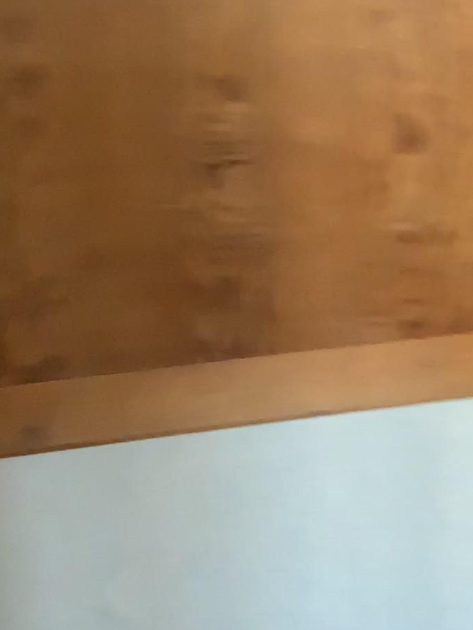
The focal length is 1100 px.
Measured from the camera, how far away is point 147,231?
1.57 metres

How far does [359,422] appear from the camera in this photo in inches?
68.2

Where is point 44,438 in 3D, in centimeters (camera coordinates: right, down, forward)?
(-28, 17, 164)

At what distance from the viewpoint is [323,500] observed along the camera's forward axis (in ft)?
5.81

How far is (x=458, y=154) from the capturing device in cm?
159

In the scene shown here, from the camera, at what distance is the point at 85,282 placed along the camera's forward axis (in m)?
1.58

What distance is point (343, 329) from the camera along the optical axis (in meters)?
1.66

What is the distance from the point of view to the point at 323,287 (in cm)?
163

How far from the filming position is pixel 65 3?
1451 mm

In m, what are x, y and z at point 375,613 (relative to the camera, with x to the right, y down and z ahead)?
(0.23, 0.49, 1.85)

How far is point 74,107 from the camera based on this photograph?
1.50m

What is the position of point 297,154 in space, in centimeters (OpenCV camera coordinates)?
(9, -23, 156)
